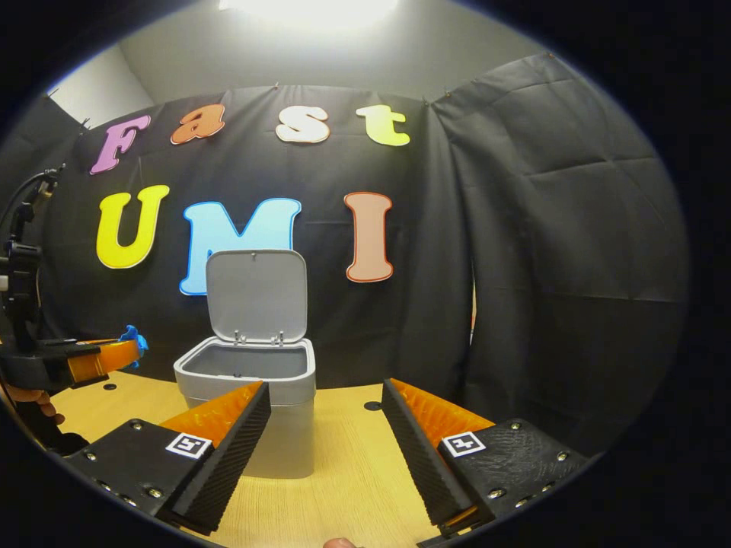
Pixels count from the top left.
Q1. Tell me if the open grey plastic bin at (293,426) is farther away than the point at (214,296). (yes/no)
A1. no

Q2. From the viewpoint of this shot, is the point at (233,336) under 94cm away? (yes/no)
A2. yes

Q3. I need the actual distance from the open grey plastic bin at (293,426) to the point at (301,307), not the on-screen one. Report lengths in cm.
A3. 25.4cm

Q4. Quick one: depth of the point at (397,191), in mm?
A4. 793mm

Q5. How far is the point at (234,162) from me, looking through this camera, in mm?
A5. 626mm

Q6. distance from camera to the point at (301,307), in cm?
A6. 45.4cm

